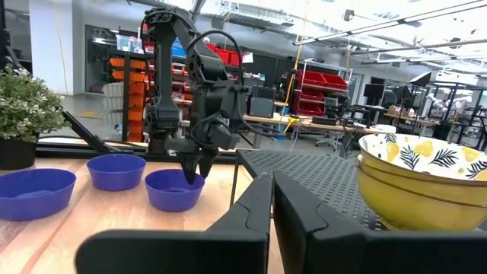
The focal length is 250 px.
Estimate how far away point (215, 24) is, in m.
4.756
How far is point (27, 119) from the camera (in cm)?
47.9
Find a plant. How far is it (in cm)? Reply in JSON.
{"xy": [31, 115], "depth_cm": 48.4}
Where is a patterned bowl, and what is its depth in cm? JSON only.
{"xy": [427, 159], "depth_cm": 26.9}
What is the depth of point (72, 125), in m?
0.617
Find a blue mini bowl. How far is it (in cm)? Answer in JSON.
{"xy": [110, 181], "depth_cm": 50.0}
